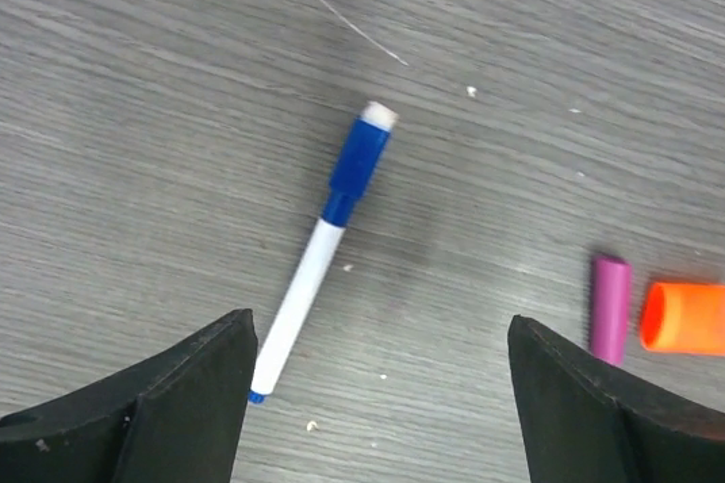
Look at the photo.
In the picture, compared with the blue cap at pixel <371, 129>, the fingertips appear lower.
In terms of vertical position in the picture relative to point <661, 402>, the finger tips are further up.
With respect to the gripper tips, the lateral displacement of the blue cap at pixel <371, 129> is 0.3 cm to the left.
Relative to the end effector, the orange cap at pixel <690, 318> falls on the right.
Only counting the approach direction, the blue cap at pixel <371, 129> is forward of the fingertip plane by 5.3 cm.
